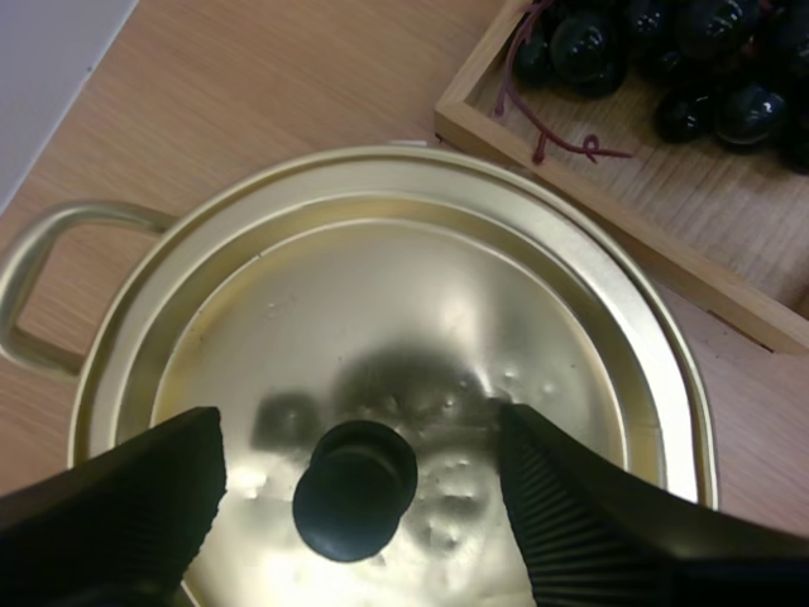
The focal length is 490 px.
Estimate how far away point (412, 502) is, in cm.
12.5
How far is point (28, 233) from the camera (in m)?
0.121
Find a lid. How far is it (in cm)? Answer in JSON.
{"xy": [379, 305], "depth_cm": 13.4}
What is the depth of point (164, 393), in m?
0.141
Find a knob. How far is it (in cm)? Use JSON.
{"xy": [354, 491], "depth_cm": 10.3}
